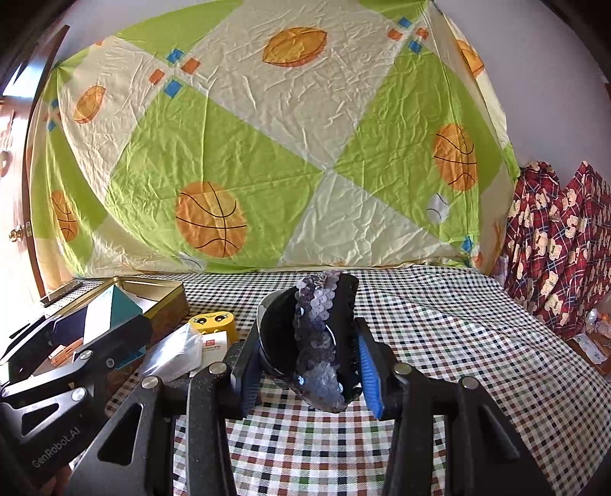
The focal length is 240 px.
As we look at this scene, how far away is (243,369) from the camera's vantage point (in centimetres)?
7.8

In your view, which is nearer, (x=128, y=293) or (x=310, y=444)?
(x=310, y=444)

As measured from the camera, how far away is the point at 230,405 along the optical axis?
0.06 m

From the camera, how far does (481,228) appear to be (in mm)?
453

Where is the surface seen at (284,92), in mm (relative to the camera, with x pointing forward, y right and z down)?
(370, -46, -332)

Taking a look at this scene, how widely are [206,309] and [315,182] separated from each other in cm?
30.2

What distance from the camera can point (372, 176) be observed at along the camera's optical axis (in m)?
0.43

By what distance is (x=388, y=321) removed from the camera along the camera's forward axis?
31.4cm

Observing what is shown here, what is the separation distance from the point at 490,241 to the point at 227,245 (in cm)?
66.0

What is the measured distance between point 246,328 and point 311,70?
49.3 centimetres

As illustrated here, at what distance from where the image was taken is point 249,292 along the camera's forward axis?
417 millimetres

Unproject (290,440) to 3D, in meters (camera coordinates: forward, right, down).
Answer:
(0.148, -0.014, 0.143)

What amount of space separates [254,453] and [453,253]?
54.4cm

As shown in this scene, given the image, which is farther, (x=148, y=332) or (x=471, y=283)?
(x=471, y=283)

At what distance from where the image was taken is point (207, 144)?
1.275 feet

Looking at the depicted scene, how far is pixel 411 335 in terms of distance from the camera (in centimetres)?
27.8

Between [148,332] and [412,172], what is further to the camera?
[412,172]
